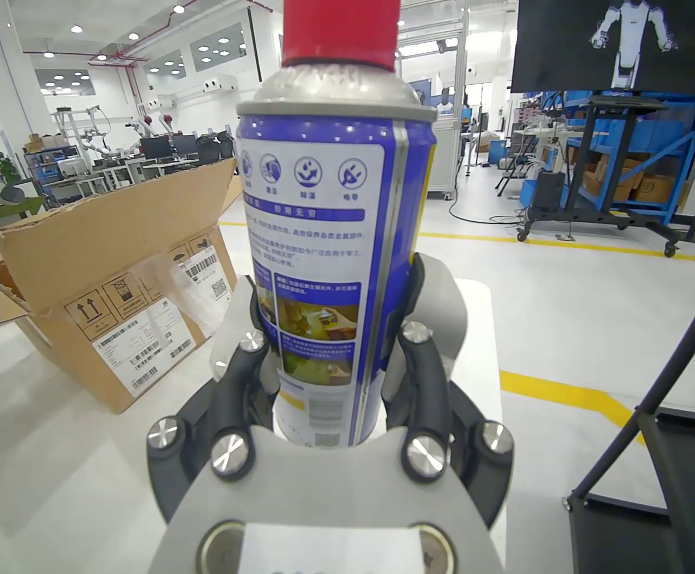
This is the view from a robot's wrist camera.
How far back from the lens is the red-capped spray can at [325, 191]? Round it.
0.07 meters
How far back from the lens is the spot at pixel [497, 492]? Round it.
0.06 meters
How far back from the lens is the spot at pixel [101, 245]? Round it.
0.25 meters
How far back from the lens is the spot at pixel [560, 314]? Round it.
1.26 meters
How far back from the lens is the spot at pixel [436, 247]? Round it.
2.10 meters
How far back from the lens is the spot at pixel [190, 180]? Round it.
0.29 meters
